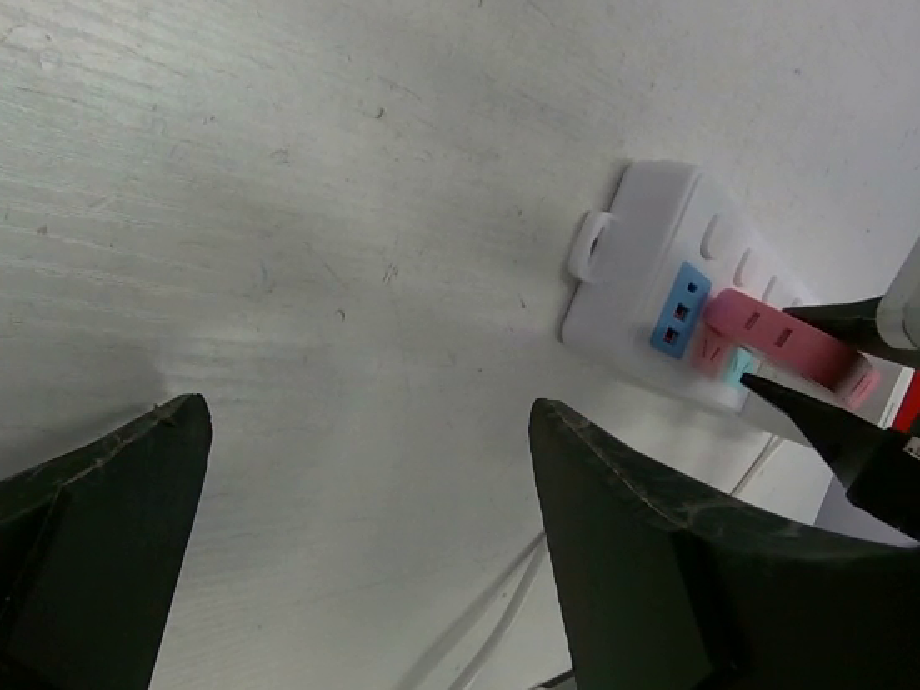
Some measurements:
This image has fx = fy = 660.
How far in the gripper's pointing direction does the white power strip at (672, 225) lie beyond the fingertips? Estimated 9.7 cm.
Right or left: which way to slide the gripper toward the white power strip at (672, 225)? The white power strip at (672, 225)? right.
